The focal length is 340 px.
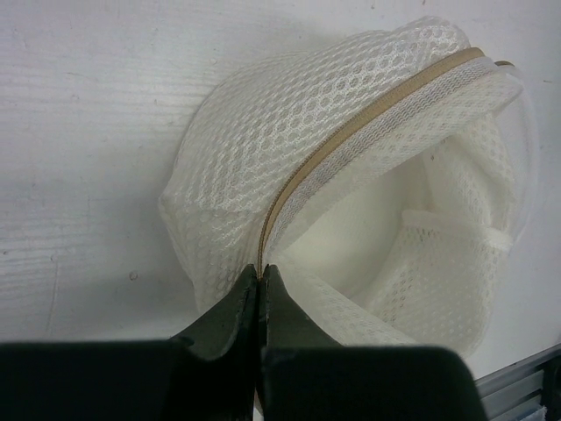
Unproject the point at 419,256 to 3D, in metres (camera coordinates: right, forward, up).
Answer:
(0.080, 0.205, -0.026)

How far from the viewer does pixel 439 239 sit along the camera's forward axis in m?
0.197

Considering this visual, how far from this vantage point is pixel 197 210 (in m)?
0.142

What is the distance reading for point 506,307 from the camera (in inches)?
12.60

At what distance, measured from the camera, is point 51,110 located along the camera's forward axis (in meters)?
0.143

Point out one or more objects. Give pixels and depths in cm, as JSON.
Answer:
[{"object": "laundry bag", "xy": [254, 167], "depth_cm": 13.8}]

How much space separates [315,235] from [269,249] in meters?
0.073

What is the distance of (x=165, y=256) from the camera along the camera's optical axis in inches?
6.78

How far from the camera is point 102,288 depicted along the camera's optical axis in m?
0.161

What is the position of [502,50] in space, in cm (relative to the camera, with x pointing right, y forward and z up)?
(17.2, 26.9, 13.0)

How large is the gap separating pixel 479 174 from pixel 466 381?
0.172m

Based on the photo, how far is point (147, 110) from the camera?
160mm

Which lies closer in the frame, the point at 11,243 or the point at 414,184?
the point at 11,243

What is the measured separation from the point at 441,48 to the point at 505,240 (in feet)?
0.346

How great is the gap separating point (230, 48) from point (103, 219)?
0.104 meters

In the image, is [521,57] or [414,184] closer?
[414,184]

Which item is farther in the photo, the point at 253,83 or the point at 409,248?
the point at 409,248

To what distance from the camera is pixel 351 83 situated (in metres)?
0.136
